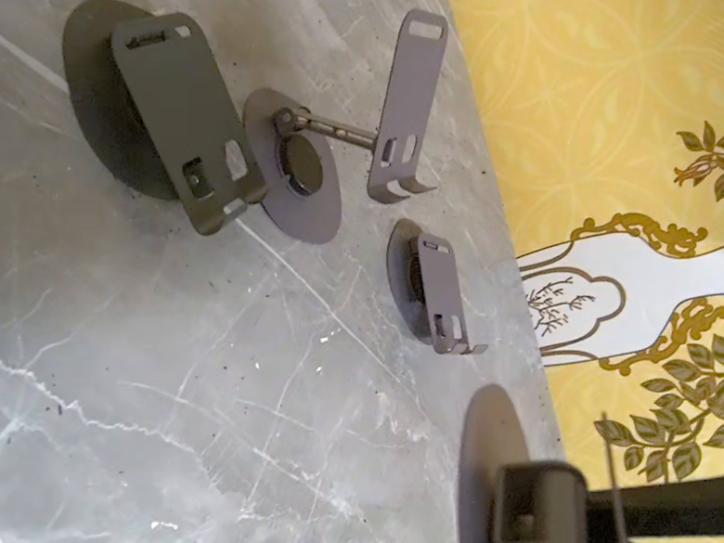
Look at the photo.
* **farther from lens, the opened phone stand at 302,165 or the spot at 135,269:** the opened phone stand at 302,165
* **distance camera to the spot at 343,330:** 14.1 inches
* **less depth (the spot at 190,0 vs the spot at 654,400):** the spot at 190,0
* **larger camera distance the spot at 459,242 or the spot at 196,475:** the spot at 459,242
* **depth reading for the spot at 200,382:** 10.1 inches
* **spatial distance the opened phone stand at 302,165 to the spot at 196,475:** 6.8 inches
